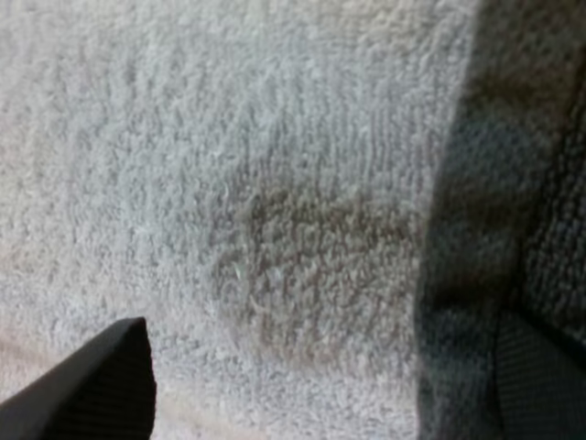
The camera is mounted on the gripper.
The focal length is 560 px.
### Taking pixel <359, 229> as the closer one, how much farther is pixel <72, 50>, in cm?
2.2

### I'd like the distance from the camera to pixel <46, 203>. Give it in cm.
17.3

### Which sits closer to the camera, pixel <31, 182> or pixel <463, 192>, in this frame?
pixel <463, 192>

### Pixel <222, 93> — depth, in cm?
13.8

